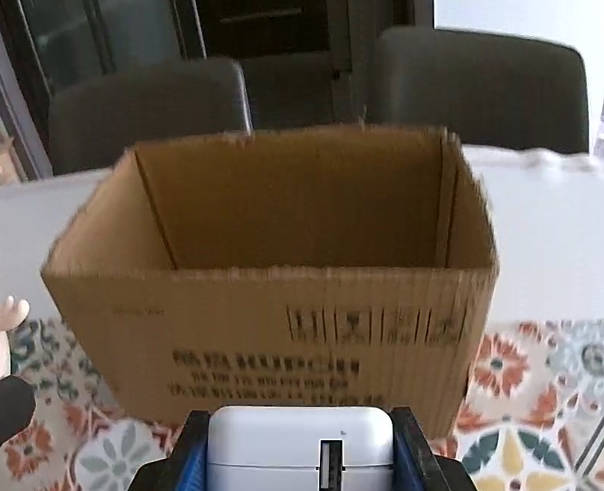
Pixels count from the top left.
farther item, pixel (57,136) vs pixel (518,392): Pixel (57,136)
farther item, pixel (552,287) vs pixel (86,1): Pixel (86,1)
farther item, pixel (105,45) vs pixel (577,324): Pixel (105,45)
